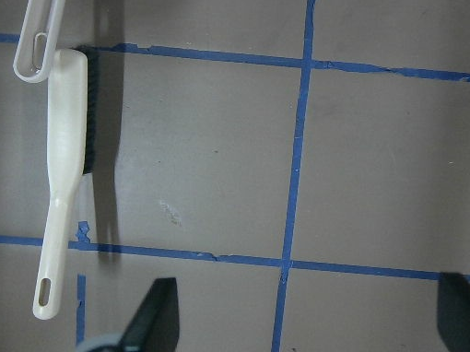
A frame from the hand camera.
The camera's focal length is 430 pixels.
**Distance, please: fingertips to the handle located at (32, 65). Use cm. No need to be exact. Format: JSON**
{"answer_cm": 36}

